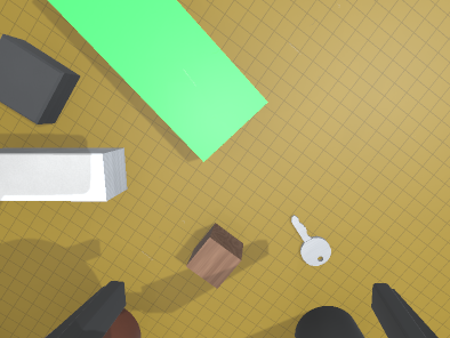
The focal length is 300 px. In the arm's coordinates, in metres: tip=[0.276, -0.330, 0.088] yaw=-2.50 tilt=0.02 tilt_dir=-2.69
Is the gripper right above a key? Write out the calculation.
Key: pixel (312, 246)
Spot straight below the gripper: (252, 217)
Offset right in the picture ≈ 0.041 m
Offset up in the picture ≈ -0.019 m
Picture right, in the arm's axes = (cos(yaw), sin(yaw)) = (cos(-2.50), sin(-2.50)) = (-0.801, -0.598)
Picture up, in the arm's axes = (-sin(yaw), cos(yaw)) = (0.598, -0.801)
Move = offset right × picture right + offset up × picture up = 0.041 × (-0.801, -0.598) + (-0.019) × (0.598, -0.801) = (-0.044, -0.009) m
Goal = tip + move = (0.276, -0.330) + (-0.044, -0.009) = (0.232, -0.339) m
Distance to move = √((-0.044)² + (-0.009)²) = 0.045 m
Lined up (within 0.02 m)? 0.045 ≥ 0.02, so no
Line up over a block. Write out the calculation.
Block: pixel (216, 256)
Spot straight below the gripper: (252, 217)
Offset right in the picture ≈ -0.022 m
Offset up in the picture ≈ -0.016 m
Picture right, in the arm's axes = (cos(yaw), sin(yaw)) = (cos(-2.50), sin(-2.50)) = (-0.801, -0.598)
Picture up, in the arm's axes = (-sin(yaw), cos(yaw)) = (0.598, -0.801)
Move = offset right × picture right + offset up × picture up = -0.022 × (-0.801, -0.598) + (-0.016) × (0.598, -0.801) = (0.008, 0.026) m
Goal = tip + move = (0.276, -0.330) + (0.008, 0.026) = (0.284, -0.304) m
Distance to move = √(0.008² + 0.026²) = 0.027 m
Lined up already (within 0.02 m)? 0.027 ≥ 0.02, so no
